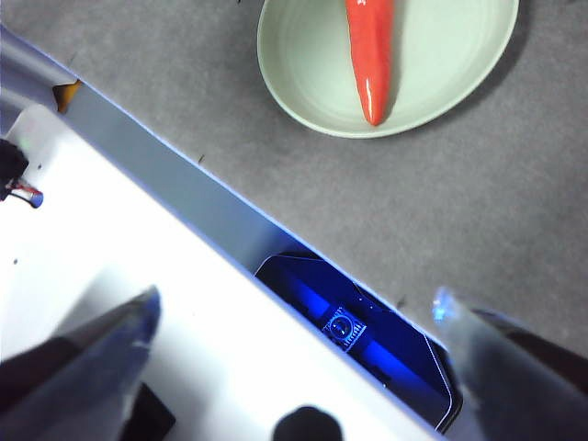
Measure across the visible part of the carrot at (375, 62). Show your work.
True size ≈ 2.8 cm
Opposite edges: (353, 62), (390, 62)
Size in the image = 390 − 353 = 37 px
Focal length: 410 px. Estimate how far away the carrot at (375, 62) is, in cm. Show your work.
Distance from the camera = focal length × true size ÷ size in the image = 410 × 2.8 ÷ 37 = 31.0 cm
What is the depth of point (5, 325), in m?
0.437
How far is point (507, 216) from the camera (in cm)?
28.6
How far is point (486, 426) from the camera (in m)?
0.107
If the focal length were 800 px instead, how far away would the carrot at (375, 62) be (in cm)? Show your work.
Distance from the camera = focal length × true size ÷ size in the image = 800 × 2.8 ÷ 37 = 60.5 cm
